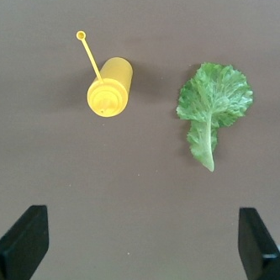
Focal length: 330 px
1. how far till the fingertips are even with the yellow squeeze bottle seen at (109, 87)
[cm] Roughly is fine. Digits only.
21
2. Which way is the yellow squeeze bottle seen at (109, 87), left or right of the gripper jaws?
left
